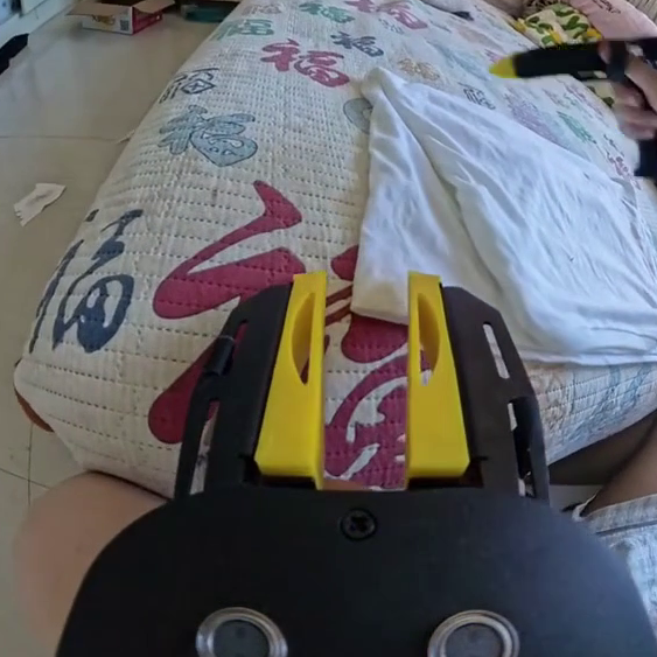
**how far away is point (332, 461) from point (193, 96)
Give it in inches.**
13.3

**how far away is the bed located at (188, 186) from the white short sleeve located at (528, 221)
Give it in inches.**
12.2

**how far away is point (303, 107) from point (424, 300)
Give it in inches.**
11.4

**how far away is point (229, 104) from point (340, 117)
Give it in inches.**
4.6

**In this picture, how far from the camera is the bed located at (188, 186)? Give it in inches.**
8.0

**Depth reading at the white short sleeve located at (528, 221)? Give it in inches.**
10.8

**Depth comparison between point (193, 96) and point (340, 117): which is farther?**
point (340, 117)

